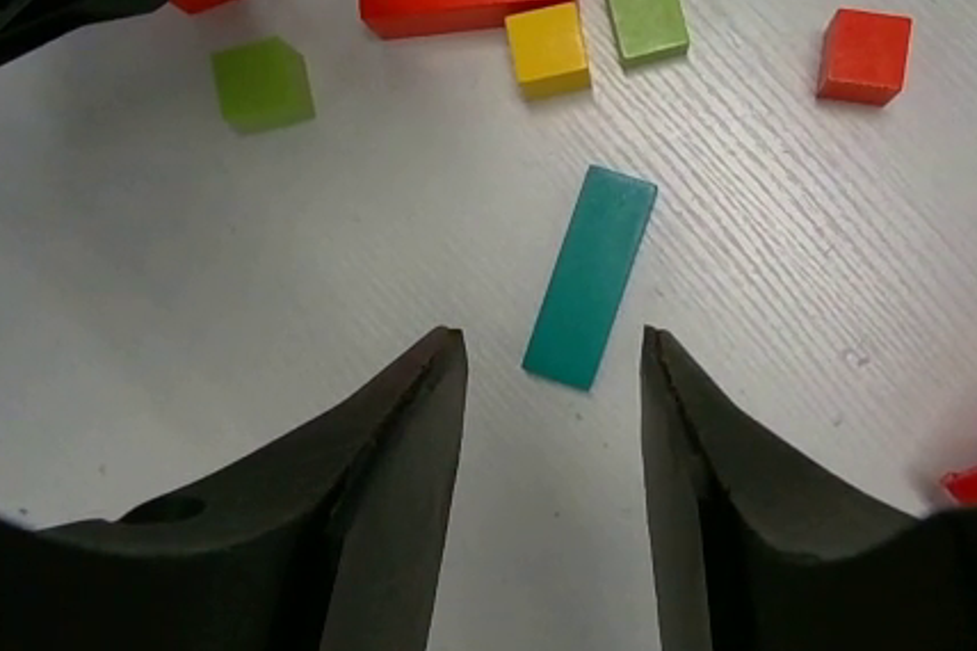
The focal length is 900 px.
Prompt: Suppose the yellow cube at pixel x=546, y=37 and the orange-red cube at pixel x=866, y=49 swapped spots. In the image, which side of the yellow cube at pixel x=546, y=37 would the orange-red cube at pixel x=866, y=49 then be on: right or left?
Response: left

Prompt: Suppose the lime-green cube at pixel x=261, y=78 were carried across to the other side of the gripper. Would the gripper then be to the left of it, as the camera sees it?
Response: yes

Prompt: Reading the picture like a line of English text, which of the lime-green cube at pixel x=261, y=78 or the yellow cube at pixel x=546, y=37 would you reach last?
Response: the yellow cube

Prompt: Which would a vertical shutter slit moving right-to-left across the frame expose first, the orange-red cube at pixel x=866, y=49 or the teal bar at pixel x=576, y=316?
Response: the orange-red cube

